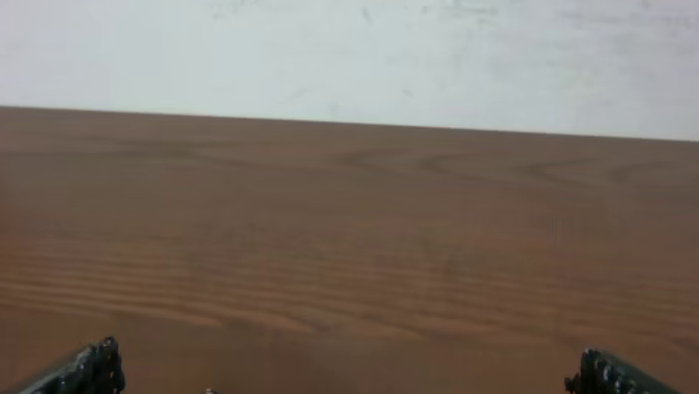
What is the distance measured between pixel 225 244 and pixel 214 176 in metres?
0.12

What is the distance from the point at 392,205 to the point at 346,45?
22.0cm

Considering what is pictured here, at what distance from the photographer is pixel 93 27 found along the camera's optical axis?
0.58 meters

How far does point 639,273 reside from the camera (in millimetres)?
379

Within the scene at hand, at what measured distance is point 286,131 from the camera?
1.950 ft

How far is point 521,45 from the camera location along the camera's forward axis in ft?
1.83

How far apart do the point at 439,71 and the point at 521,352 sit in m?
0.37

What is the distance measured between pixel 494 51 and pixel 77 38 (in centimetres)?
49.3

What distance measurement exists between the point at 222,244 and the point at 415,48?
0.32 metres

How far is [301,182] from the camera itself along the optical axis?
0.49 metres

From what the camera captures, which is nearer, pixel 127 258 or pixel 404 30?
pixel 127 258

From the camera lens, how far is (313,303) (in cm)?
34.3

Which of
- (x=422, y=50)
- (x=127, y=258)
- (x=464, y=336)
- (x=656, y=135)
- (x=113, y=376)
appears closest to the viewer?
(x=113, y=376)

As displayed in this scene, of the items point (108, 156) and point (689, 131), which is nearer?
point (108, 156)

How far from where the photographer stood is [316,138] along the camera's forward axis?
1.888 ft

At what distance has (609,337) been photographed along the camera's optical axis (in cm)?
32.1

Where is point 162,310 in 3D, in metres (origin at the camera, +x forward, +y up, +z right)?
(0.333, -0.078, -0.128)

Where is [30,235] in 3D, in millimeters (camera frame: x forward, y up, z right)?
(400, -32, -261)

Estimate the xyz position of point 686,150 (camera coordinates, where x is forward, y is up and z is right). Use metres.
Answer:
(0.582, 0.057, 0.411)

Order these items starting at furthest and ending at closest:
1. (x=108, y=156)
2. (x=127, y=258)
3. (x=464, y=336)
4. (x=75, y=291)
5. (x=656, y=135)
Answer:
(x=656, y=135) → (x=108, y=156) → (x=127, y=258) → (x=75, y=291) → (x=464, y=336)

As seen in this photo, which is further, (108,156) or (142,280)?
(108,156)

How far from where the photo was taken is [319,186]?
48.3 centimetres

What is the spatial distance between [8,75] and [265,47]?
0.33 m
